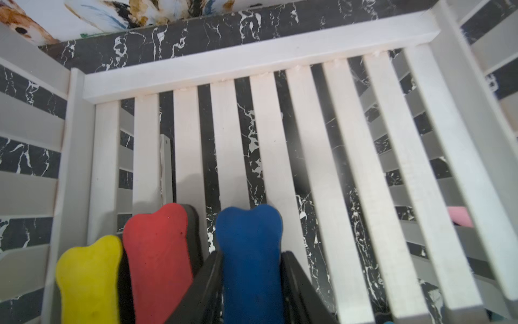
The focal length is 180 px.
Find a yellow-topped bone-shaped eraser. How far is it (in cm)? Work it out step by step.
Location: (87, 267)
Edges: (56, 279), (117, 279)
Apparent span = 117 - 56 = 61 px
Real span: about 3.4 cm
Depth = focal length * real span / apparent span = 180 * 3.4 / 61 = 10.0 cm
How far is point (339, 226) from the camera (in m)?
0.113
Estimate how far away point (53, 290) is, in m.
0.102
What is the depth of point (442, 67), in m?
0.131
